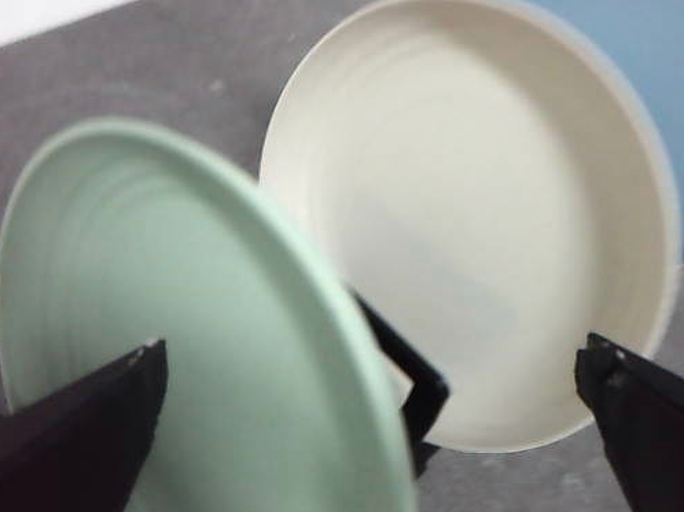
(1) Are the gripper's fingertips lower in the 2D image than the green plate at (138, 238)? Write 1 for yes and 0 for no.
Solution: 1
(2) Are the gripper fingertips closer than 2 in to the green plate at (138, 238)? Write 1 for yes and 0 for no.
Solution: 0
